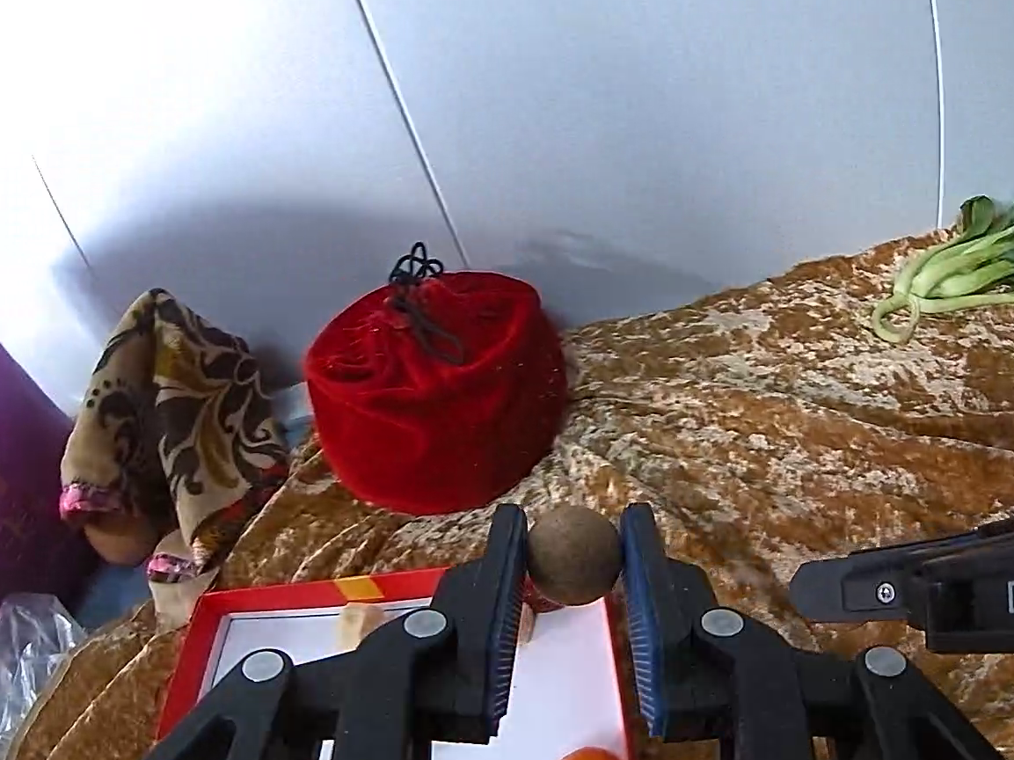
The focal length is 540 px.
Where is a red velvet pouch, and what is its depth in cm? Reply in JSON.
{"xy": [434, 383], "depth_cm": 28.6}
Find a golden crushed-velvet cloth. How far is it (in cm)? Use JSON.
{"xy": [776, 434], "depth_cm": 29.2}
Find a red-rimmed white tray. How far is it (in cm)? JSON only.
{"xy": [565, 705], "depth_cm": 21.2}
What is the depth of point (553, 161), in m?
0.353
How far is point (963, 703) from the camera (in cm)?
15.5
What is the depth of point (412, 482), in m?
0.299
